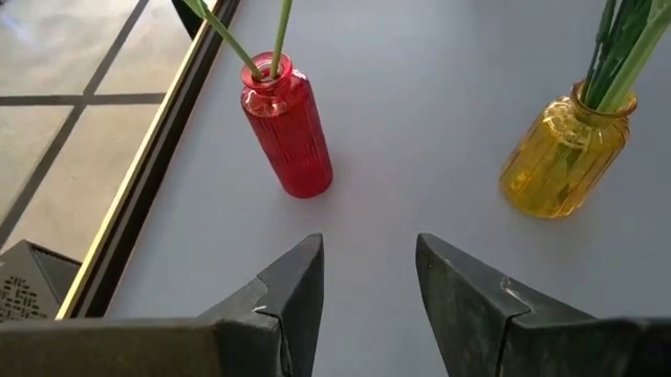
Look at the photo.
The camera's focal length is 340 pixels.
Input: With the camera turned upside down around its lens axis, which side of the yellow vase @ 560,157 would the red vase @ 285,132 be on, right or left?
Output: right
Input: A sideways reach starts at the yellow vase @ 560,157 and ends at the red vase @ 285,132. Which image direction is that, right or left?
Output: left
